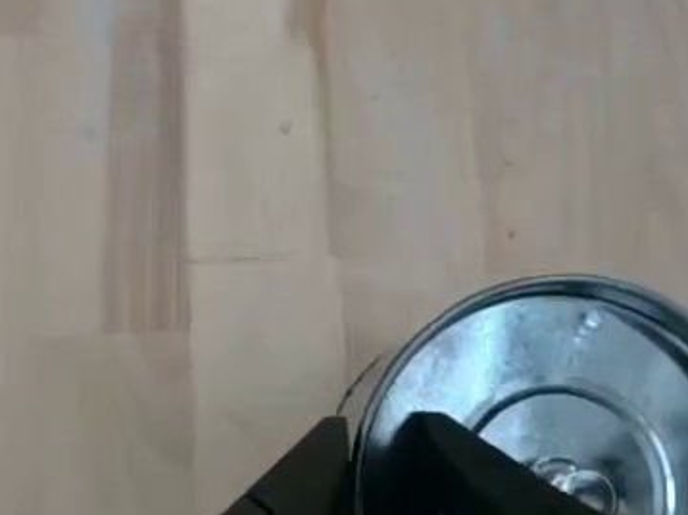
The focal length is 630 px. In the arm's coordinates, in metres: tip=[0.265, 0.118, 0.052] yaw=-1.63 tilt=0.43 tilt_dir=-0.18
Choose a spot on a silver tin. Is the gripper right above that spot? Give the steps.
Silver tin: at (571, 456)
Where the gripper would land: (383, 440)
Error right in the image ≈ 0.031 m
Error up in the image ≈ -0.002 m
Image right, in the arm's axes = (cos(yaw), sin(yaw)) = (cos(-1.63), sin(-1.63)) = (-0.059, -0.998)
Image up, in the arm's axes = (-sin(yaw), cos(yaw)) = (0.998, -0.059)
Move = error right · image right + error up · image up = 0.031 · (-0.059, -0.998) + (-0.002) · (0.998, -0.059) = (-0.004, -0.031) m
New position = tip + move = (0.265, 0.118) + (-0.004, -0.031) = (0.261, 0.087) m
Length of the move = √((-0.004)² + (-0.031)²) = 0.031 m
Lined up (within 0.02 m)? 0.031 ≥ 0.02, so no
